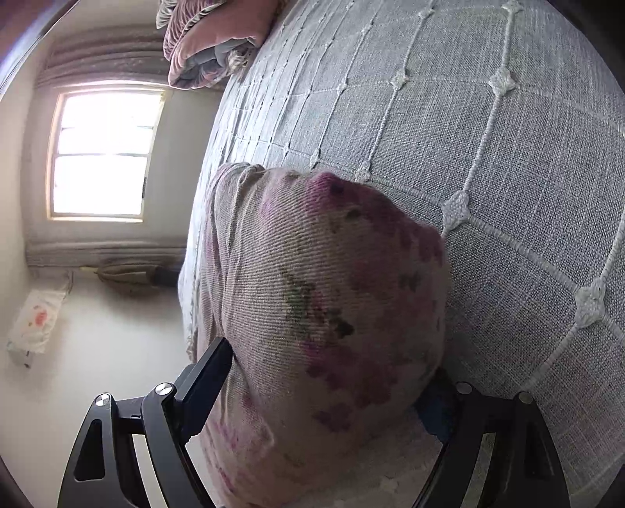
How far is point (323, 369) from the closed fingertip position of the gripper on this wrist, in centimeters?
5.9

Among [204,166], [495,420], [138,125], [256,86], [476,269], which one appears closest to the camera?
[495,420]

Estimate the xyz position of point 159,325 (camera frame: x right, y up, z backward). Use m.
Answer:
(-1.497, -0.502, -1.943)

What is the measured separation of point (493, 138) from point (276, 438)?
0.16 metres

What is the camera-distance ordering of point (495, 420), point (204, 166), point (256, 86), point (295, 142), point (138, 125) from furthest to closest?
point (138, 125)
point (204, 166)
point (256, 86)
point (295, 142)
point (495, 420)

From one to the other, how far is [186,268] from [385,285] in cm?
148.1

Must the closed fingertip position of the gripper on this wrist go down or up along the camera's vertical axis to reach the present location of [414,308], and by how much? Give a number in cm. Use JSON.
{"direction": "up", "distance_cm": 2.5}

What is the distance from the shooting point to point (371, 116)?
136 millimetres

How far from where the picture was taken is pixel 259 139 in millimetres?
338

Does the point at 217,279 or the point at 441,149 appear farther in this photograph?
the point at 217,279

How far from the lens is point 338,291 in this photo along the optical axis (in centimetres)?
6.7

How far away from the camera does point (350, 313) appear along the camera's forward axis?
68 mm

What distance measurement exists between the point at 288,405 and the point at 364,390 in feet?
0.09

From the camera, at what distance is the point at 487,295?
0.258 ft

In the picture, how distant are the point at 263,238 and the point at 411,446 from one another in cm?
13.0

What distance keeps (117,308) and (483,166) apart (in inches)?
107.14

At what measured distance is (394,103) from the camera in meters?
0.12

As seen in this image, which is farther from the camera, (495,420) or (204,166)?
(204,166)

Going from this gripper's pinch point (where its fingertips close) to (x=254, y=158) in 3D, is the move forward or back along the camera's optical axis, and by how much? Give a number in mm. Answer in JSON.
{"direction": "forward", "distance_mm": 224}

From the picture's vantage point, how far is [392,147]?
123mm

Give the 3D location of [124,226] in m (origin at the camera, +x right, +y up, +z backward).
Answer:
(-2.045, 0.514, -1.950)

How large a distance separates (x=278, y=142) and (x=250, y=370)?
0.902 ft

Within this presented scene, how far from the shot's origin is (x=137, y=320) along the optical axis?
1843 millimetres

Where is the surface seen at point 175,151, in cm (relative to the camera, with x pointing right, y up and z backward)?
(-137.5, 122.2, -186.9)

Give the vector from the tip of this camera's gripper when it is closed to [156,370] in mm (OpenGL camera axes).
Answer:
(-1299, -763, -1427)

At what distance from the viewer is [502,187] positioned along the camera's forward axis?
2.80 inches

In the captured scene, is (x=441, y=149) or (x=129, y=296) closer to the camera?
(x=441, y=149)
